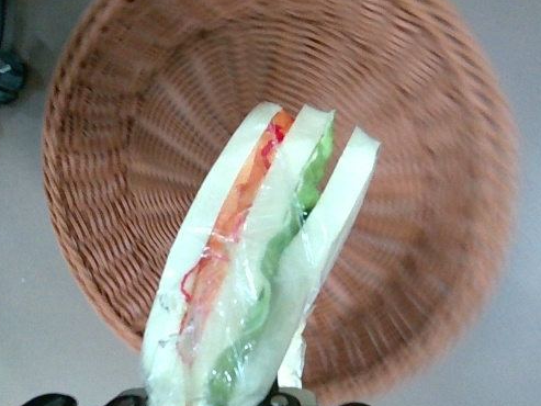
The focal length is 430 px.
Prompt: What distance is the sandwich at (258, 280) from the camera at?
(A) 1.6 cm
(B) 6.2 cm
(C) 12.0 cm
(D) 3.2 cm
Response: (C) 12.0 cm

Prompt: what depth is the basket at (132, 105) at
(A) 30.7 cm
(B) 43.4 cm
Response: (A) 30.7 cm

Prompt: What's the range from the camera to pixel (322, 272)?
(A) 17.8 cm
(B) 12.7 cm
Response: (B) 12.7 cm

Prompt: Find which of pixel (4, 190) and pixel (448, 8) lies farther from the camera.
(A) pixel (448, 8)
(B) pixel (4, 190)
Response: (B) pixel (4, 190)

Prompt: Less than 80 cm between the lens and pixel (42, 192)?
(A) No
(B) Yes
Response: (B) Yes

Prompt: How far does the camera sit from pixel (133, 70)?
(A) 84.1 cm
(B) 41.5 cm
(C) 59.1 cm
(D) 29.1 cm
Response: (D) 29.1 cm

